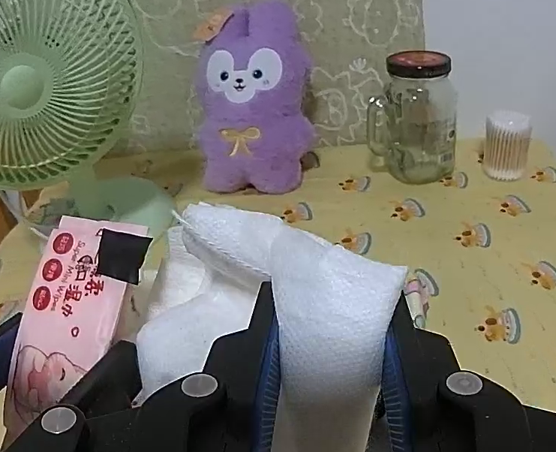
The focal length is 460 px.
Prompt: Camera distance of the towel at x=326, y=326? Use cm.
Response: 10.1

Prompt: Based on this photo, what's the distance between pixel x=509, y=47 and the towel at x=326, y=326? Use cm.
Response: 56.3

Prompt: If I'm looking through this camera, how far away is pixel x=353, y=154? Use cm.
Response: 58.8

Prompt: In terms of depth, which comes first from the camera: the plush at x=254, y=109 or pixel x=121, y=300?
Response: pixel x=121, y=300

Prompt: Tell me which of pixel x=509, y=47 and pixel x=235, y=277 sits nearer to the lens.
Response: pixel x=235, y=277

Prompt: Camera distance of pixel x=326, y=416? Use cm.
Response: 11.0

